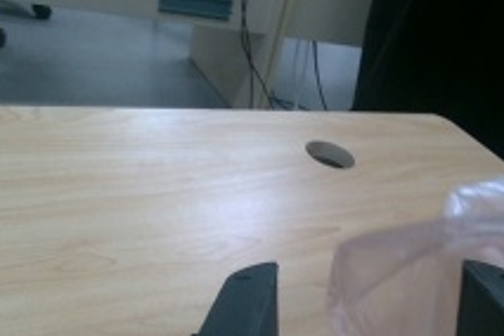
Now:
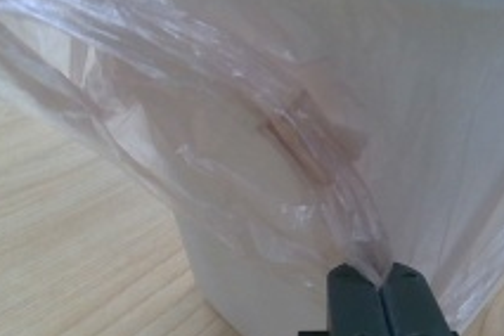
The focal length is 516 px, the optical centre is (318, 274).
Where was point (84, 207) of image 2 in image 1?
out of view
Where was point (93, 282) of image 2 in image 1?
out of view
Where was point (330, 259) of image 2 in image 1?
out of view
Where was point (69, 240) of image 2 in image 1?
out of view
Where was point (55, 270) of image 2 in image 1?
out of view
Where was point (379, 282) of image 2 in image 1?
out of view
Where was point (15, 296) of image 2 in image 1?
out of view
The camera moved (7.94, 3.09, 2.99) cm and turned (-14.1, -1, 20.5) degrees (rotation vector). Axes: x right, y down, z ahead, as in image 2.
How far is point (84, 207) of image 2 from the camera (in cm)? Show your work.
Same point in image 1: out of view, so can't triangulate
Depth by eye: about 24.5 cm
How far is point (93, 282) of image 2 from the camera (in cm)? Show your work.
Same point in image 1: out of view, so can't triangulate
Depth by eye: about 21.9 cm
